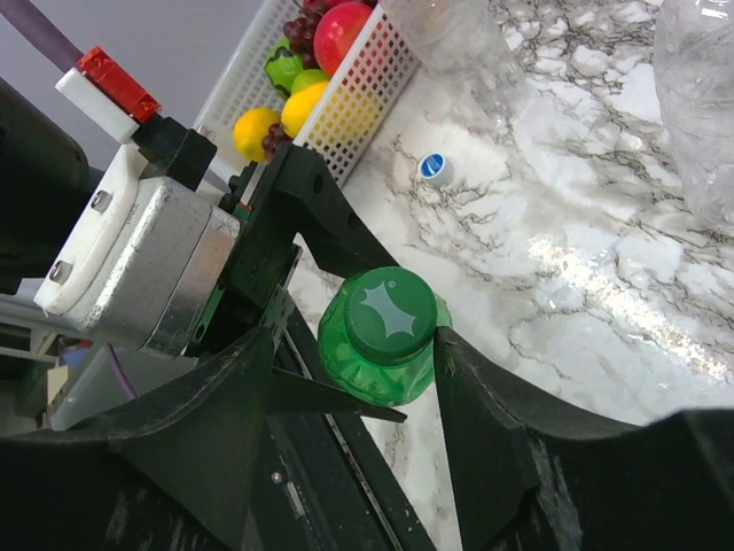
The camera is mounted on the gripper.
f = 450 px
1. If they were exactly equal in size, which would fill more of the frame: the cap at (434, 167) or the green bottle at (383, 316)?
The green bottle.
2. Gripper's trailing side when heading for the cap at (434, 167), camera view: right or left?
Left.
